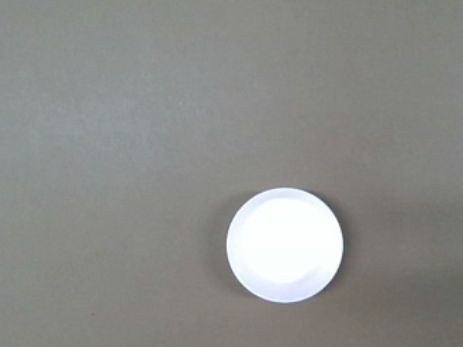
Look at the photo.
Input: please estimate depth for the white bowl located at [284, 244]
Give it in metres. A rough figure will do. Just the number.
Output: 0.60
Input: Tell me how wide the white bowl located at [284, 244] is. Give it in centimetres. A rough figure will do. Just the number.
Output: 13
